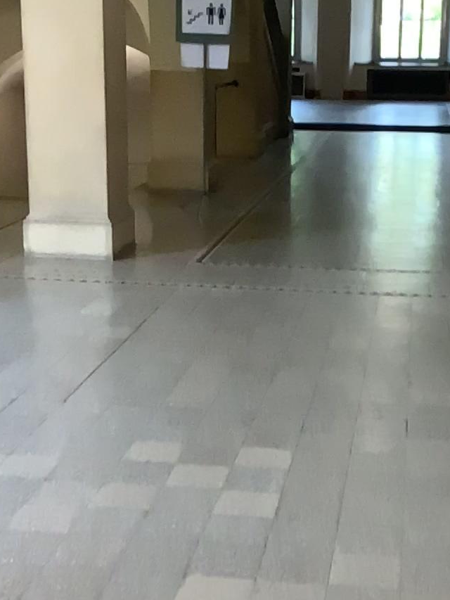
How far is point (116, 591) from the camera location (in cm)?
305

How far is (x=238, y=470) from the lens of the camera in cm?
392

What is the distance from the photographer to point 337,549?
10.9ft

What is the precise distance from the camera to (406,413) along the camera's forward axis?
453cm

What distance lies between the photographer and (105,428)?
431 cm
